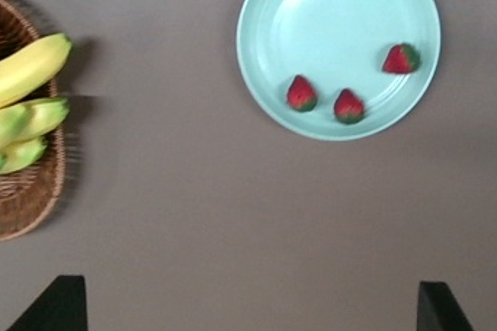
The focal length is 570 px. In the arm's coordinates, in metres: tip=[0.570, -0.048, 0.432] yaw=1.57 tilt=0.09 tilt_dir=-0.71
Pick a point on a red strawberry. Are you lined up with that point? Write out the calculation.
Red strawberry: pixel (301, 95)
Where the gripper would land: (303, 97)
Gap right in the image ≈ -0.001 m
Gap up in the image ≈ 0.002 m
Image right, in the arm's axes = (cos(yaw), sin(yaw)) = (cos(1.57), sin(1.57)) = (0.001, 1.000)
Image up, in the arm's axes = (-sin(yaw), cos(yaw)) = (-1.000, 0.001)
Move = gap right · image right + gap up · image up = -0.001 · (0.001, 1.000) + 0.002 · (-1.000, 0.001) = (-0.002, -0.001) m
Goal = tip + move = (0.570, -0.048) + (-0.002, -0.001) = (0.568, -0.049) m
Length of the move = √((-0.002)² + (-0.001)²) = 0.002 m
Lined up (within 0.02 m)? 0.002 < 0.02, so yes
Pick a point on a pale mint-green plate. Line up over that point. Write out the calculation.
Pale mint-green plate: pixel (327, 10)
Where the gripper would land: (303, 97)
Gap right in the image ≈ 0.025 m
Gap up in the image ≈ 0.086 m
Image right, in the arm's axes = (cos(yaw), sin(yaw)) = (cos(1.57), sin(1.57)) = (0.001, 1.000)
Image up, in the arm's axes = (-sin(yaw), cos(yaw)) = (-1.000, 0.001)
Move = gap right · image right + gap up · image up = 0.025 · (0.001, 1.000) + 0.086 · (-1.000, 0.001) = (-0.086, 0.025) m
Goal = tip + move = (0.570, -0.048) + (-0.086, 0.025) = (0.484, -0.023) m
Length of the move = √((-0.086)² + 0.025²) = 0.090 m
Lined up already (within 0.02 m)? 0.090 ≥ 0.02, so no
